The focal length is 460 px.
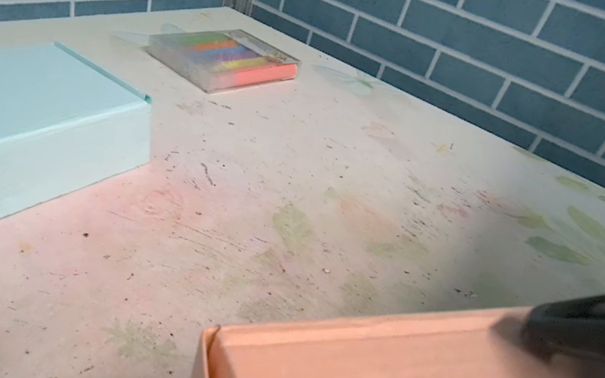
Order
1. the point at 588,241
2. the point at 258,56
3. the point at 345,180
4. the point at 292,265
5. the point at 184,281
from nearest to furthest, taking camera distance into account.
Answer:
the point at 184,281 < the point at 292,265 < the point at 345,180 < the point at 588,241 < the point at 258,56

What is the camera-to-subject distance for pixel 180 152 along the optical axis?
0.35 m

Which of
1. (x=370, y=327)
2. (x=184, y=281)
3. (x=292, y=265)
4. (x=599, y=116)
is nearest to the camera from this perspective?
(x=370, y=327)

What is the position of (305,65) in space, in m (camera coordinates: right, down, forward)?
(-0.003, -0.140, 0.623)

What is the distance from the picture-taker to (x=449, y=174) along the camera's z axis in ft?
1.56

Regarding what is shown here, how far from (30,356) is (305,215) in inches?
8.06

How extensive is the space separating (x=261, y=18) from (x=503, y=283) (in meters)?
0.61

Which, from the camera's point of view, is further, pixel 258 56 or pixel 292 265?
pixel 258 56

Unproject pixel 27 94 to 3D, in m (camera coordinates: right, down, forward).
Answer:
(-0.167, -0.053, 0.266)

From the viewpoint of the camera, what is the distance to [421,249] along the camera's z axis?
0.35m

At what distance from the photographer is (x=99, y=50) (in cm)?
46.7

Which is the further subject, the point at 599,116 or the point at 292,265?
the point at 599,116

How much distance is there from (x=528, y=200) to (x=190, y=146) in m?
0.33

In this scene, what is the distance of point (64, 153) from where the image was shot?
25.9 centimetres

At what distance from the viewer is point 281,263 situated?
11.15 inches

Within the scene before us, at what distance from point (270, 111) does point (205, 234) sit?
0.21 metres

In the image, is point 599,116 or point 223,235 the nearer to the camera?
point 223,235

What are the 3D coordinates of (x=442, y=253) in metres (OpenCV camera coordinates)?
(0.097, 0.047, 0.355)

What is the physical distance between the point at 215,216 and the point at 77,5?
0.41 metres

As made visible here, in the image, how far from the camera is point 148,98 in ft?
1.03

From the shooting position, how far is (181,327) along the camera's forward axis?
0.22m

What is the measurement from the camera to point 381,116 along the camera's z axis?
55.3 cm

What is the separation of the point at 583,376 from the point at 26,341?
7.75 inches
